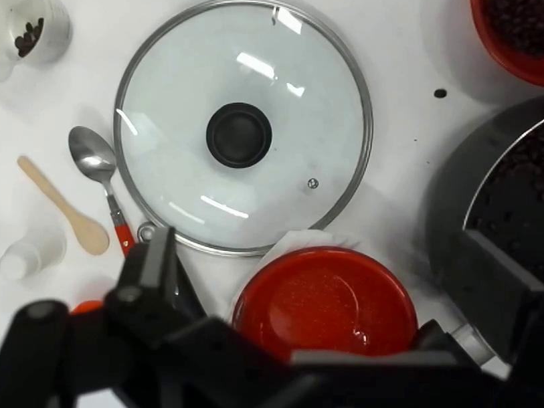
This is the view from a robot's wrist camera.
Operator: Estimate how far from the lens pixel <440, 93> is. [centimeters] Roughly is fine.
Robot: 47
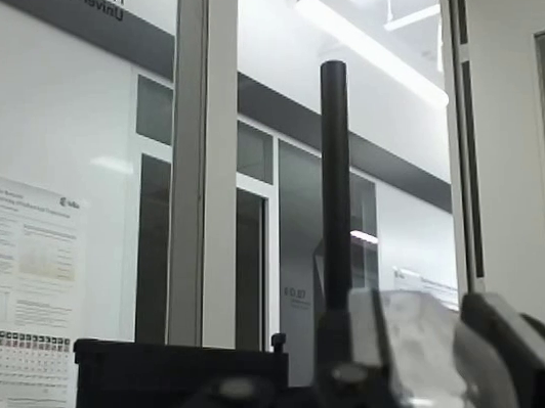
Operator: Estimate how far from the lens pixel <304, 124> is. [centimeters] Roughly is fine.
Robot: 416
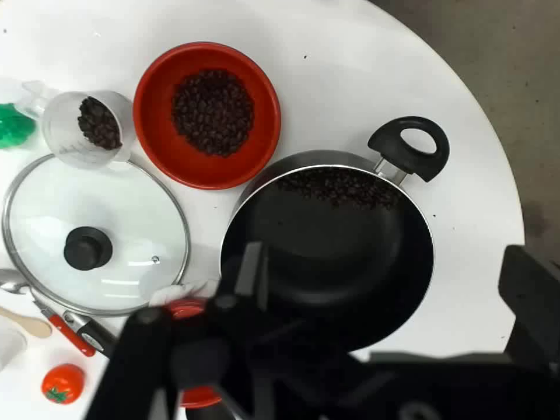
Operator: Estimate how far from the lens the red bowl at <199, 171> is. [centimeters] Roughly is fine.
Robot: 48
